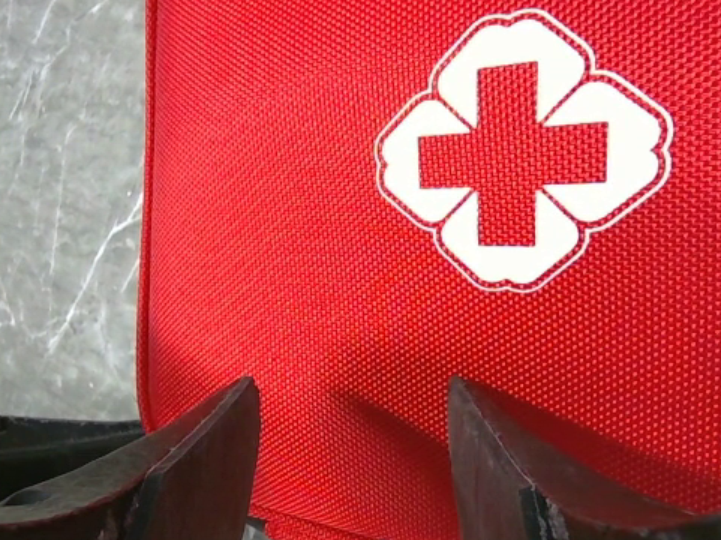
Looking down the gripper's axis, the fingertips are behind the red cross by 3.4cm.
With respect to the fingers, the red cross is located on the right.
